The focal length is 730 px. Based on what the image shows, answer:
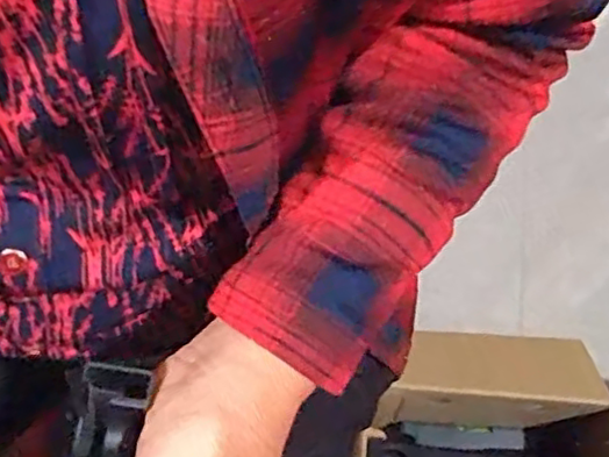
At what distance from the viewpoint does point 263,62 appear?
0.679 feet

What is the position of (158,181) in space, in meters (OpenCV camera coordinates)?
(-0.056, -0.017, 0.282)

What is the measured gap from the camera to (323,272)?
267 millimetres

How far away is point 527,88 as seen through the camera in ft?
0.98

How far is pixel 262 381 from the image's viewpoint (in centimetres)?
25.0

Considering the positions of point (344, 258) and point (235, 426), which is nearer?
point (235, 426)

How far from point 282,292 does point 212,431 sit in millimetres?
56

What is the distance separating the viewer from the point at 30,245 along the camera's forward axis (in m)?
0.31

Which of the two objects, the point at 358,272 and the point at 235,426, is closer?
the point at 235,426

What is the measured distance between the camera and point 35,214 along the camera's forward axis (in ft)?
1.00

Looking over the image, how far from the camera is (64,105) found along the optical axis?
0.23 metres

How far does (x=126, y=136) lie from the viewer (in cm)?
25.0

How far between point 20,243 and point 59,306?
48mm

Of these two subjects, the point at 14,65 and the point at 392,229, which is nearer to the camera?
the point at 14,65

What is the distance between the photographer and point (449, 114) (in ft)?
0.95

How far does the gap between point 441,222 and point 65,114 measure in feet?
0.47

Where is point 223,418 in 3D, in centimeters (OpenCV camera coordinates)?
(-2.7, 6.3, 23.9)

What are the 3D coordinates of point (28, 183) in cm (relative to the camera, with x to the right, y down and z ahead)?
(-11.0, -1.8, 29.6)

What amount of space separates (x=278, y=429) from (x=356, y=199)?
0.09 m

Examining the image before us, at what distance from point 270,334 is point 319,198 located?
57mm

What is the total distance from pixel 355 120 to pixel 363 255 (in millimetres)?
56
